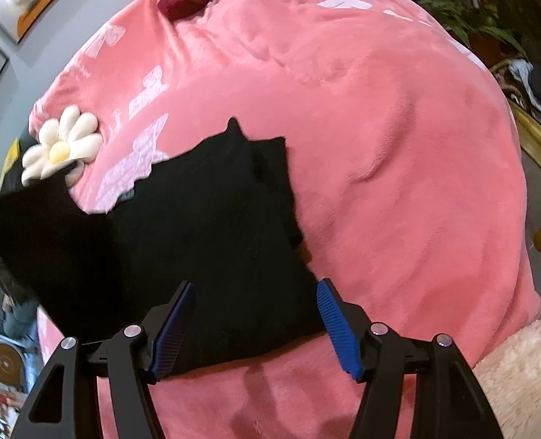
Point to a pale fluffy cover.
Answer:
[518, 375]

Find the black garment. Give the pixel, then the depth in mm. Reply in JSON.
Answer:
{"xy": [209, 221], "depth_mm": 208}

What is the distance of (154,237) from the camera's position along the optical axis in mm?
218

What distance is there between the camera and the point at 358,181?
0.665 ft

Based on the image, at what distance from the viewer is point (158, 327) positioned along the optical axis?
73mm

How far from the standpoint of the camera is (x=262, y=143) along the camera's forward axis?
0.824 feet

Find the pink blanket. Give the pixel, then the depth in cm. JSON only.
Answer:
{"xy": [391, 162], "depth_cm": 19.9}

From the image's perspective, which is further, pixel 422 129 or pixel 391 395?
pixel 422 129

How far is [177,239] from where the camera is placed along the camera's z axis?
0.685ft

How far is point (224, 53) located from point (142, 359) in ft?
2.470

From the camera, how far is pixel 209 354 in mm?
160

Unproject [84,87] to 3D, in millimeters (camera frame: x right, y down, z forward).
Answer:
(-922, -675, 795)

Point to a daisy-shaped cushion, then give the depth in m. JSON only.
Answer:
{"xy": [62, 143], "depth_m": 0.793}

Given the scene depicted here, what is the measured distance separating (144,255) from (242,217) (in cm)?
10.7

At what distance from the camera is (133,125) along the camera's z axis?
0.593m

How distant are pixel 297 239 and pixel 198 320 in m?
0.102

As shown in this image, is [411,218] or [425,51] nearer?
[411,218]

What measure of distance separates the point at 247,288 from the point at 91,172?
893 millimetres

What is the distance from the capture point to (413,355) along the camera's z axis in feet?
0.210

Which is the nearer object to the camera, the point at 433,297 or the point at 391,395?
the point at 391,395

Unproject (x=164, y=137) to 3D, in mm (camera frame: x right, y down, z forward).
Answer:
(-186, -146, 378)
